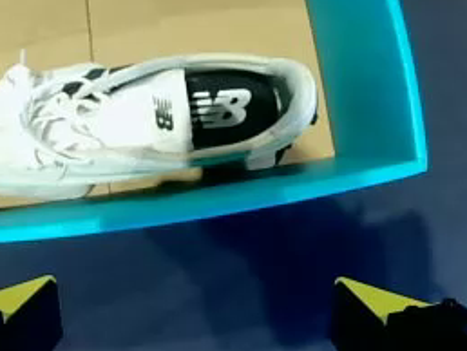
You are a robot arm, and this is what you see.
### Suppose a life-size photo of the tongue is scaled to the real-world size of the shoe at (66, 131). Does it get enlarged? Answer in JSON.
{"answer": "yes"}

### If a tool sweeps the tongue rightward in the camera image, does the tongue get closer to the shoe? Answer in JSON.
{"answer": "no"}

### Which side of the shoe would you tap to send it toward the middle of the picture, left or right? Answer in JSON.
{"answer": "left"}

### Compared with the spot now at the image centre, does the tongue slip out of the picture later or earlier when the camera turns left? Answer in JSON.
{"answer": "later"}

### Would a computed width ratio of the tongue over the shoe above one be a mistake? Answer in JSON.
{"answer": "yes"}

